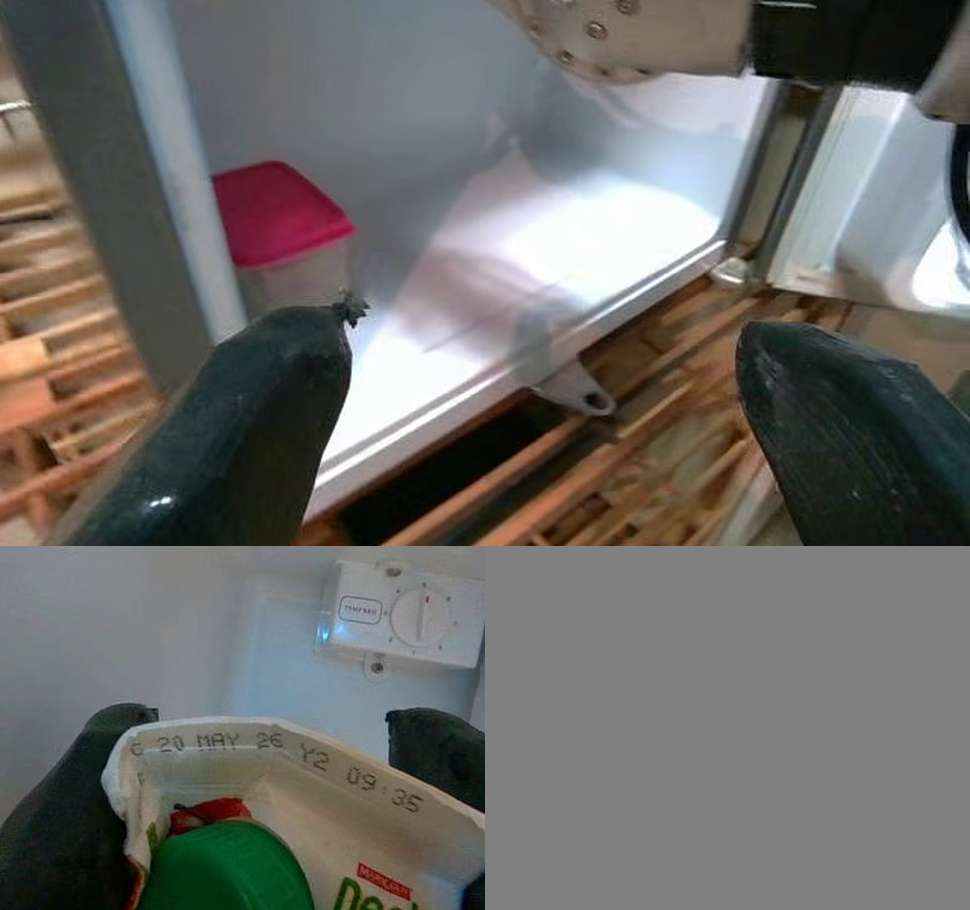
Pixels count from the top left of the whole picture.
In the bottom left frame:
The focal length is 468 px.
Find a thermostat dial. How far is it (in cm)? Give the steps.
Location: (414, 615)
Edges: (391, 626), (448, 611)
Size in pixels = √((448 − 391)² + (626 − 611)²) = 59 px
Actual size ≈ 3.2 cm
Distance from the camera = focal length × actual size ÷ size in pixels = 468 × 3.2 ÷ 59 = 25.4 cm
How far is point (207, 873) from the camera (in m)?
0.061
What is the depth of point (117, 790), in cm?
6.2
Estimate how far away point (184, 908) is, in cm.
6.2
